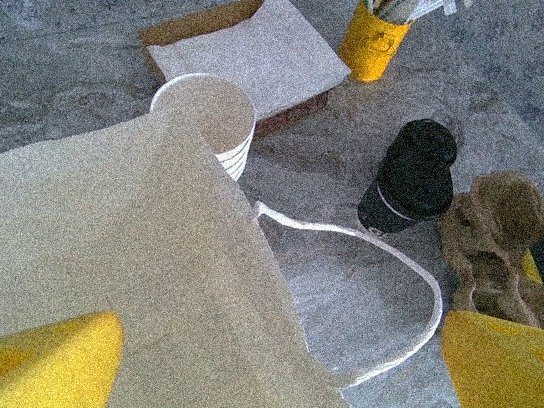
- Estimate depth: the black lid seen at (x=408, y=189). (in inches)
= 14.1
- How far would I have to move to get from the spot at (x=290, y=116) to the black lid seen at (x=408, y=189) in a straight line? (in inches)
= 8.3
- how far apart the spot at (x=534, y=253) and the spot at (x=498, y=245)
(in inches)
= 2.5
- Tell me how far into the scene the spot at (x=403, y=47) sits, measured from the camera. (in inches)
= 25.6
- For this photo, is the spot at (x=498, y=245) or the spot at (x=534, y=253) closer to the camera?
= spot at (x=534, y=253)
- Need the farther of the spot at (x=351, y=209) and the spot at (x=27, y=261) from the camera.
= spot at (x=351, y=209)
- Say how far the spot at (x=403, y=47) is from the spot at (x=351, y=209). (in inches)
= 15.1
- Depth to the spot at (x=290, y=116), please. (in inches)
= 19.3
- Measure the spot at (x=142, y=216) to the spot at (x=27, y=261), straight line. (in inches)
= 3.0
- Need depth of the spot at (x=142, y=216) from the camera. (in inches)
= 9.8
